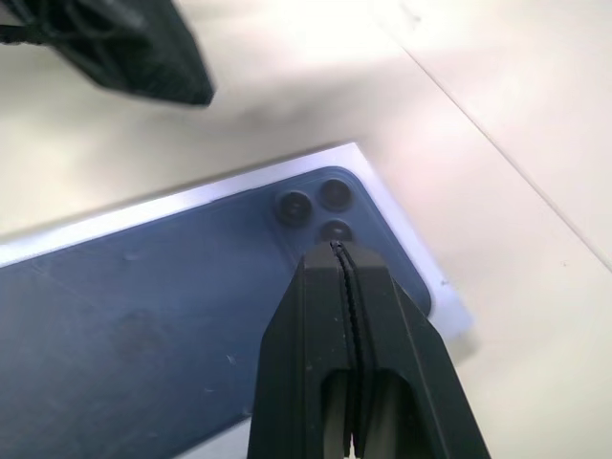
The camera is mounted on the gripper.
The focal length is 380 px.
[request] The surface at (101, 244) or the surface at (317, 299): which one is nearer the camera?
[reply] The surface at (317, 299).
[request] The surface at (392, 40) or the surface at (104, 256): which one is nearer the camera?
[reply] The surface at (104, 256).
[request] The surface at (285, 295) or the surface at (124, 323): which one is nearer the camera?
[reply] The surface at (285, 295).
[request] How far does the camera sit from the surface at (279, 352) (m)?
[reply] 0.063 metres.
[request] Measure the surface at (124, 323) to the surface at (279, 352), straight line. In m, please.
[reply] 0.082 metres.
[request] What distance is there between the surface at (392, 40) and the surface at (104, 256) (m)?
[reply] 0.258 metres.
